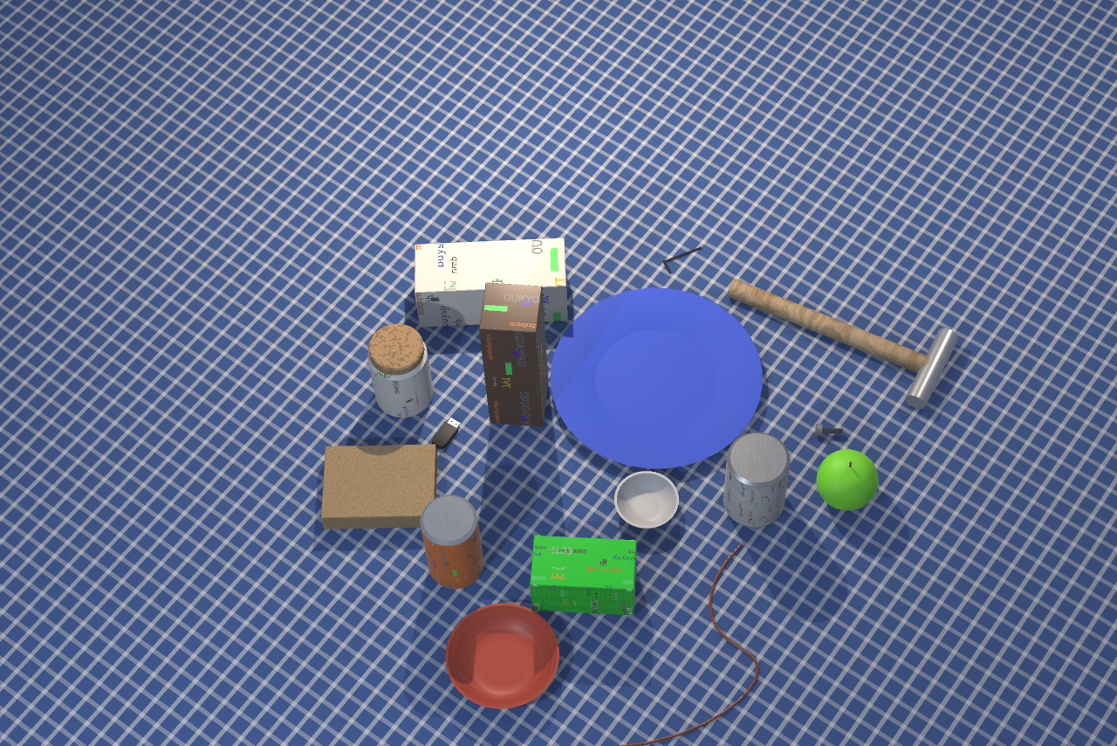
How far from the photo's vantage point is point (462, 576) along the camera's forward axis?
93.87 inches

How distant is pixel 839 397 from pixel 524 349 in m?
0.428

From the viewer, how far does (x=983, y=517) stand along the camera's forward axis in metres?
2.441

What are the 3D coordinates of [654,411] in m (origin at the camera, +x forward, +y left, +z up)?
(2.528, -0.120, -0.049)

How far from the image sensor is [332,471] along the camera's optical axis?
8.095ft

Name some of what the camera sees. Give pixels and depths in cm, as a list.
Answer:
- box [583, 575]: 233.8 cm

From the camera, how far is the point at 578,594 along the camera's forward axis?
234.8 cm

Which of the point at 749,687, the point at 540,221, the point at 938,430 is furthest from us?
the point at 540,221

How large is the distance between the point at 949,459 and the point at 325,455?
0.765 m

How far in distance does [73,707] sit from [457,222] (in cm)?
80.6

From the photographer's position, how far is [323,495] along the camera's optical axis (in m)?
2.450

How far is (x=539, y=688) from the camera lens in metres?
2.321

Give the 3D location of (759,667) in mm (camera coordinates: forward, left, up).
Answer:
(2348, -233, -342)

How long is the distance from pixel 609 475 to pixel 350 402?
1.128 feet

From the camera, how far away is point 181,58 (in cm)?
285.9

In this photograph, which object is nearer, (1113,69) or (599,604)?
(599,604)

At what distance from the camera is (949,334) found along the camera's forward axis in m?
2.548

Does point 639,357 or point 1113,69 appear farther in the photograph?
point 1113,69
